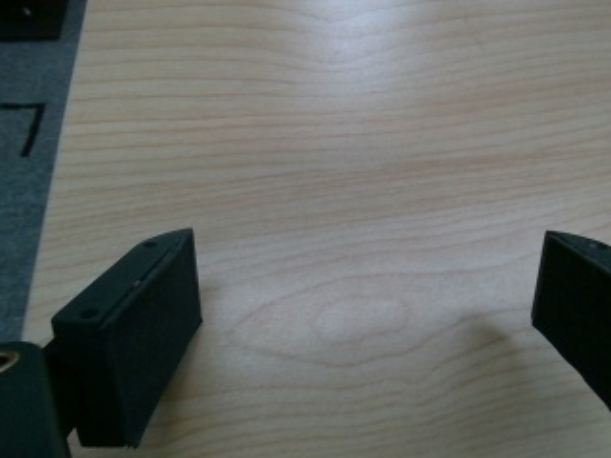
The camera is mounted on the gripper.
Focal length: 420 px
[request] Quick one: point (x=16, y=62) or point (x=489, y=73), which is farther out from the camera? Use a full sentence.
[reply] Of point (x=489, y=73) and point (x=16, y=62), the one farther from the camera is point (x=16, y=62).
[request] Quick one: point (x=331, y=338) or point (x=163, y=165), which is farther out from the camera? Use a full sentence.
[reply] Of point (x=163, y=165) and point (x=331, y=338), the one farther from the camera is point (x=163, y=165).
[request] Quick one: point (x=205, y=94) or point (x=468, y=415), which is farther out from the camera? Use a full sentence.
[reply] Of point (x=468, y=415) and point (x=205, y=94), the one farther from the camera is point (x=205, y=94).
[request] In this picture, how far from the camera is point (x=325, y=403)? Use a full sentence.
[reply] Judging by eye, point (x=325, y=403) is 3.7 in from the camera.
